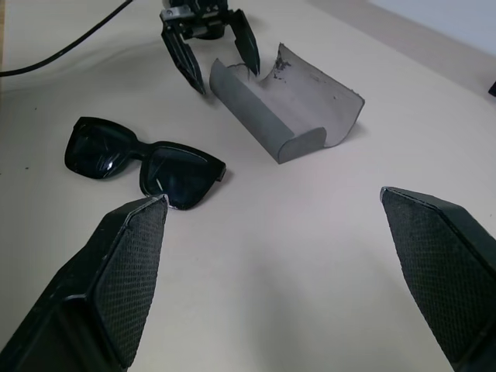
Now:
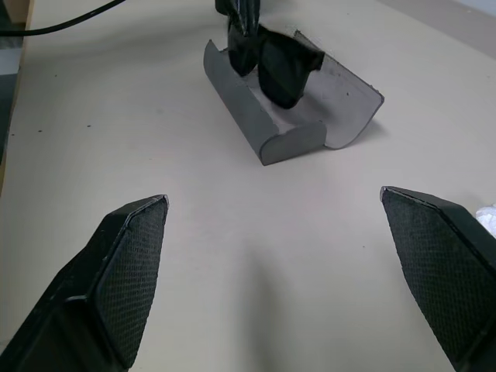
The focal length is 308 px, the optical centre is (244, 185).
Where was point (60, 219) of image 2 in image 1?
[59, 258]
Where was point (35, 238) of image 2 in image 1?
[35, 279]
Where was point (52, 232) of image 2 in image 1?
[52, 271]
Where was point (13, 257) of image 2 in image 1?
[16, 300]
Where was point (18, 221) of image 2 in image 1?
[17, 263]
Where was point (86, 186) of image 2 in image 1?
[80, 222]
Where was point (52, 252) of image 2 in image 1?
hidden
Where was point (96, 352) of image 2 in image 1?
on the gripper
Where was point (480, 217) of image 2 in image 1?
hidden
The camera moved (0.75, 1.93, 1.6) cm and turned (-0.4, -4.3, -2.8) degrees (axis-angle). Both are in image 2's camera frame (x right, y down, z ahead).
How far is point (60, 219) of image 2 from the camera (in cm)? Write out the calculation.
In image 1: (59, 258)
Lens distortion: small
With the camera's turn undone = (59, 258) rotated by (0.4, 4.3, 2.8) degrees = (86, 245)
Disparity in x = 86 - 60 = 26 px
Pixels from centre = 86 - 244 = -158 px
Depth = (focal length · move right - pixels from centre · move ahead) / disparity = (308 · 0.75 - (-158) · 1.6) / 26 = (231 - (-252.8)) / 26 = 483.8 / 26 = 18.6 cm
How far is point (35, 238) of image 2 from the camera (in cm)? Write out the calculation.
In image 1: (35, 279)
Lens distortion: small
With the camera's turn undone = (35, 279) rotated by (0.4, 4.3, 2.8) degrees = (64, 263)
Disparity in x = 64 - 35 = 29 px
Pixels from centre = 64 - 244 = -180 px
Depth = (focal length · move right - pixels from centre · move ahead) / disparity = (308 · 0.75 - (-180) · 1.6) / 29 = (231 - (-288)) / 29 = 519 / 29 = 17.9 cm
